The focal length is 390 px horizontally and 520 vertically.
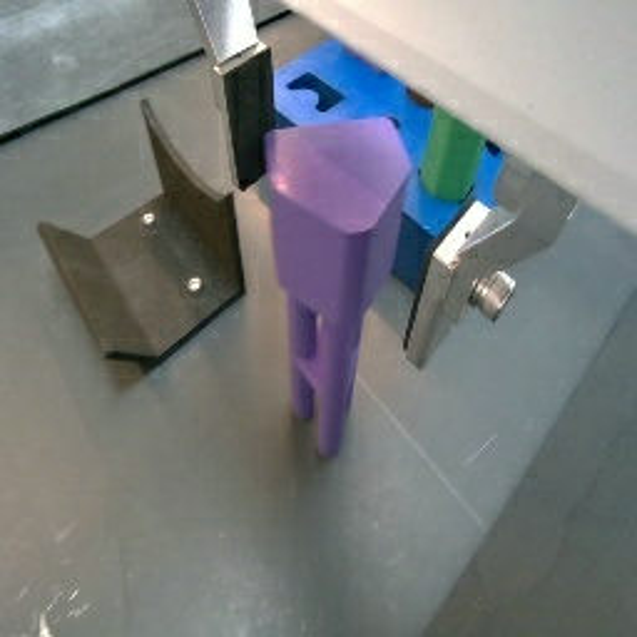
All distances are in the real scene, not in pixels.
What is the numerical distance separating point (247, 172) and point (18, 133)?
394 millimetres

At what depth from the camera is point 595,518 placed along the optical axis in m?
0.193

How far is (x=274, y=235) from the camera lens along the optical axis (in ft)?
0.490

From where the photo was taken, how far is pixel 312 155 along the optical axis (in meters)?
0.145

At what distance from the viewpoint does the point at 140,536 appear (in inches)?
8.81

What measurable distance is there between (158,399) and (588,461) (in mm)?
268

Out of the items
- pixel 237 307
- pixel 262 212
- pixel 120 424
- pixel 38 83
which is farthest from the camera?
pixel 38 83

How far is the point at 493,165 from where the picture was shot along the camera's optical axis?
31.0cm

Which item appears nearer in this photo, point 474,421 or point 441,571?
point 441,571

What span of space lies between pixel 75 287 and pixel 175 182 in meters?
0.098

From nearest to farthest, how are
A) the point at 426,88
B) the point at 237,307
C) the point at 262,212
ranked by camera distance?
the point at 426,88, the point at 237,307, the point at 262,212

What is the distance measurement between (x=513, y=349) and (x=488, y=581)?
0.449ft

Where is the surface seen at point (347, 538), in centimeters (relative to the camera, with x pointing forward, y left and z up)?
(22.5, -2.1, -9.6)

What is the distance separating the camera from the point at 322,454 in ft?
0.812

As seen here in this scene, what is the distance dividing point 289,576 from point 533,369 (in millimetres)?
202

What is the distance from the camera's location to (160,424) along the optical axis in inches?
10.10

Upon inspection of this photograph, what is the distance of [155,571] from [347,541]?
109mm

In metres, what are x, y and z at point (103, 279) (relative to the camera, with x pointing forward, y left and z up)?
(0.295, 0.159, 0.022)

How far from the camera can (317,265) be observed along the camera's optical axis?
0.143m

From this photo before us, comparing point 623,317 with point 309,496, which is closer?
point 309,496

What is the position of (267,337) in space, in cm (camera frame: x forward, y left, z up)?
(29.0, 3.3, -1.1)

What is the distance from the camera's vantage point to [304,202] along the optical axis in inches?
5.25

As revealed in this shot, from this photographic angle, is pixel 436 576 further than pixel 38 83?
No
